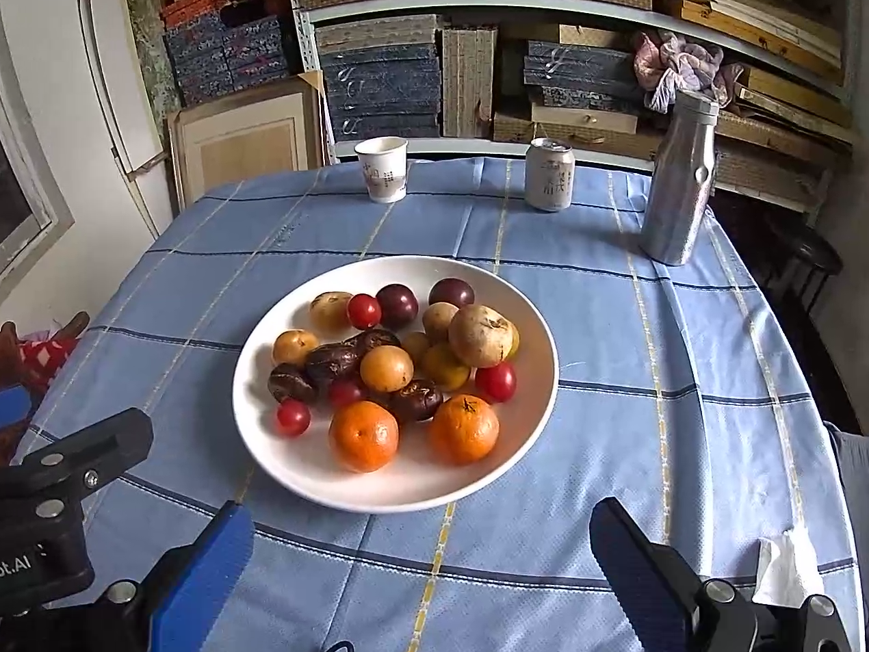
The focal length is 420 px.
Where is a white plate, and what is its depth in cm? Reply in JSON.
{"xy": [414, 481], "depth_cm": 28.2}
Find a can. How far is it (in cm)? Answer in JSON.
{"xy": [548, 170], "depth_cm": 46.6}
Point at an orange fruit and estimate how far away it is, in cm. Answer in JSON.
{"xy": [361, 429], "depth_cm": 26.6}
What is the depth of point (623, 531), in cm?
9.1
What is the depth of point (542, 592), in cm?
23.7
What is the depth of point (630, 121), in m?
1.035
